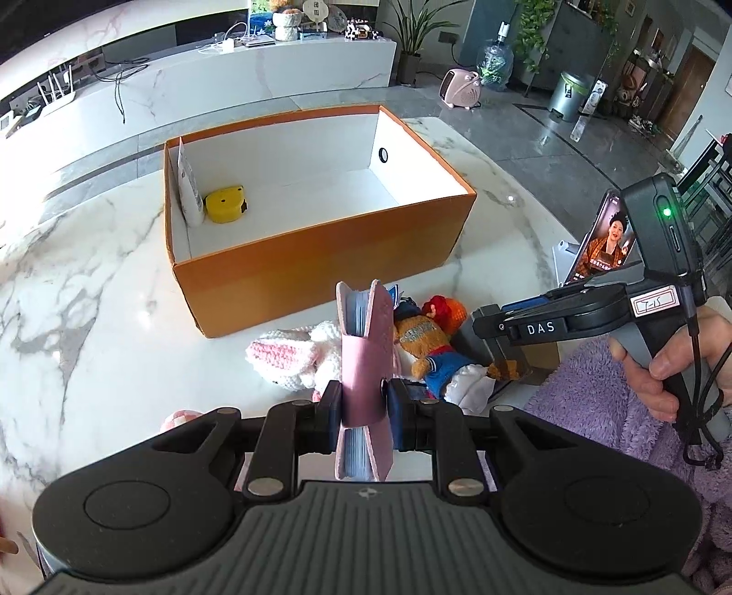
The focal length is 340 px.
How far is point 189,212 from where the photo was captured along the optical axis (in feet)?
1.098

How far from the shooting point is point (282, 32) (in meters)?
1.134

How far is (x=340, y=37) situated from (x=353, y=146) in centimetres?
139.1

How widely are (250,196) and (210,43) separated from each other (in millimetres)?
1441

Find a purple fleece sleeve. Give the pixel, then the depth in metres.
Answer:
(594,412), 0.249 metres

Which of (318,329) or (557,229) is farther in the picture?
(557,229)

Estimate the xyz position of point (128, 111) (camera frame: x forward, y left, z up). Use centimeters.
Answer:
(98.0, 98.0, 80.4)

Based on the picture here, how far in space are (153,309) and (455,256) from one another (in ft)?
1.109

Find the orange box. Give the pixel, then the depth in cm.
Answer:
(320, 261), 27.1 cm

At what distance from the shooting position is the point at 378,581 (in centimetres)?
3.8

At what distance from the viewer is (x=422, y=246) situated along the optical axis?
0.326 meters

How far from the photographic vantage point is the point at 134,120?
3.369 ft

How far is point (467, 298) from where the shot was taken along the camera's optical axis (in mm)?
360

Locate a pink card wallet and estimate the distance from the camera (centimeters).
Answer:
[366, 338], 13.5 centimeters

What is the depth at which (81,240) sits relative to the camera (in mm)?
328

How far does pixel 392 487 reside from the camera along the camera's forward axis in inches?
2.38

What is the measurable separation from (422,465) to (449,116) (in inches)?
66.12

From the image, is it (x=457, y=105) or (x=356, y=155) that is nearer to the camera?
(x=356, y=155)

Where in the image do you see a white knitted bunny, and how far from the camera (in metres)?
[293,357], 0.231 metres

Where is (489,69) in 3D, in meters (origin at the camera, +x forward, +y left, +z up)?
(1.774, -0.821, 1.580)

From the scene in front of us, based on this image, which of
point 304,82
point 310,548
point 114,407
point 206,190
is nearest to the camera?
point 310,548
